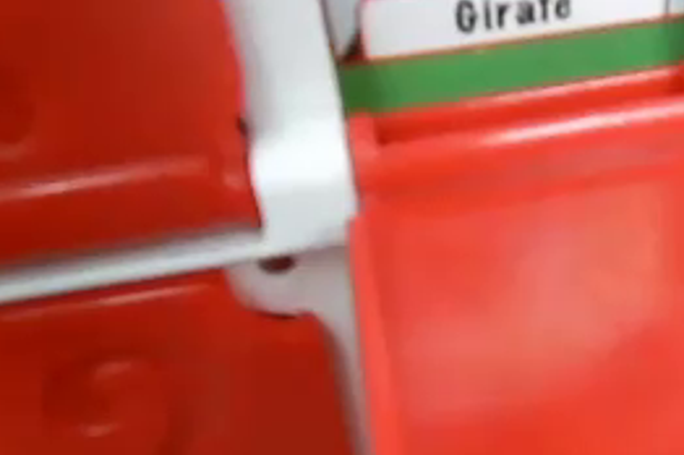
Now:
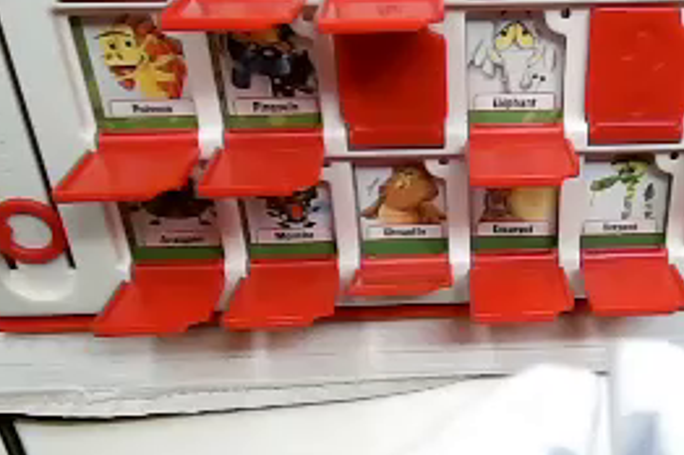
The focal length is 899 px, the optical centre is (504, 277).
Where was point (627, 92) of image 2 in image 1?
out of view
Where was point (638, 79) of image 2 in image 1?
out of view
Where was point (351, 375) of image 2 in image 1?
out of view
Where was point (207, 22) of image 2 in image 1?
out of view
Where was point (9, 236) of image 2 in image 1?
out of view
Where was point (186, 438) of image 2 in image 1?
out of view
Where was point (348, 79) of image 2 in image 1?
out of view
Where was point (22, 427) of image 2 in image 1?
out of view
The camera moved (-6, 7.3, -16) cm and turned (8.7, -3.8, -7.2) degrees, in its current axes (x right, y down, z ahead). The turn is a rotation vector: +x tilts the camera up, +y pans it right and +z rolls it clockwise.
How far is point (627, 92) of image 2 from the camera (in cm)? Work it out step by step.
Same point in image 1: out of view, so can't triangulate
Estimated depth ≈ 23.3 cm
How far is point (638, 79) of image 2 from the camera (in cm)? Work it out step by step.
Same point in image 1: out of view, so can't triangulate
Estimated depth ≈ 23.2 cm
